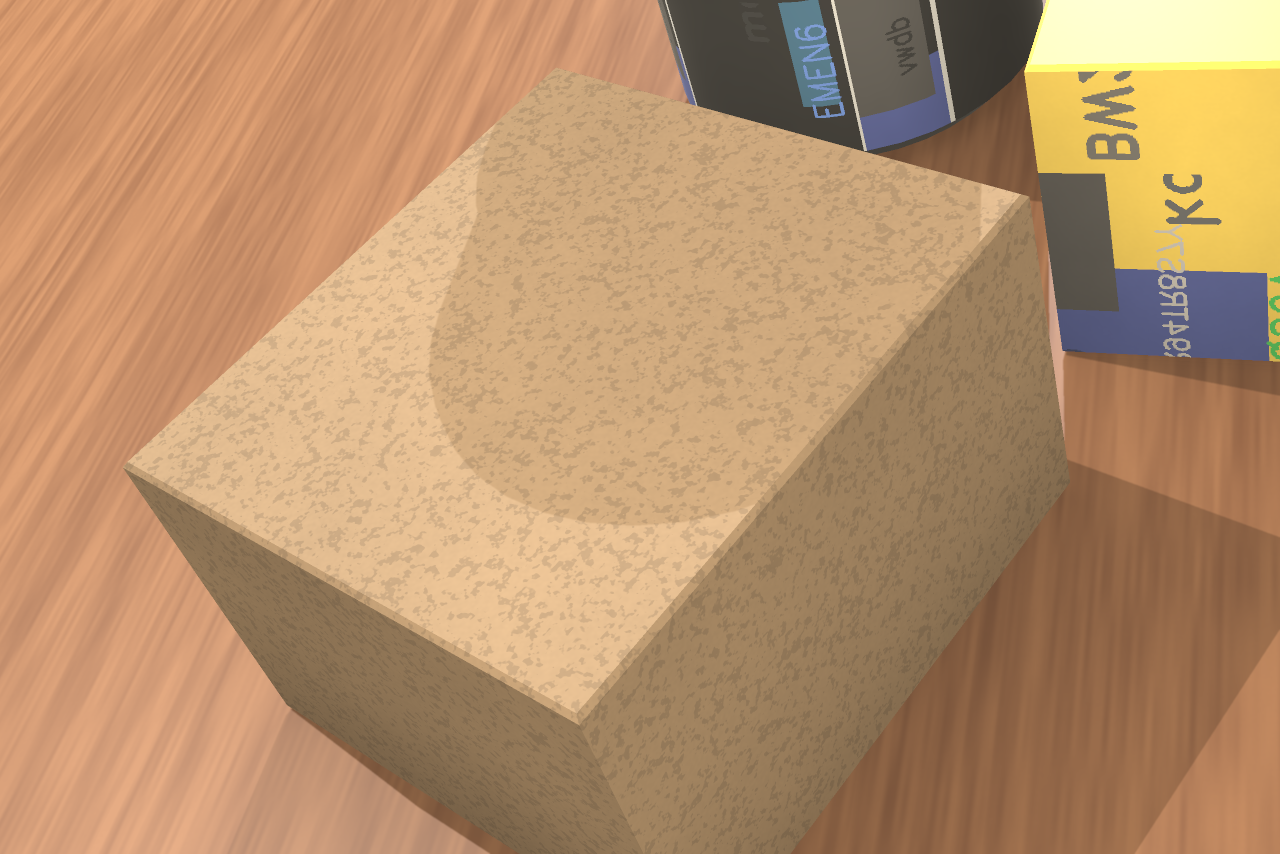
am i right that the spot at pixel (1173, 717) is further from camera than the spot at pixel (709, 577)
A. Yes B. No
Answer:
A
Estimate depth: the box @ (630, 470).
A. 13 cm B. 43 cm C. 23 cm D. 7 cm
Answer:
C
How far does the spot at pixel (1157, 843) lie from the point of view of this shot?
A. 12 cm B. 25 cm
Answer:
B
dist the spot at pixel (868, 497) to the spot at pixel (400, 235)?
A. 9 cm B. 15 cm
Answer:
A
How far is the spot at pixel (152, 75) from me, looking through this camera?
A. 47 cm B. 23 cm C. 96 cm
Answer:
A
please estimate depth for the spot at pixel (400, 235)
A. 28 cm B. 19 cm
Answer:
A
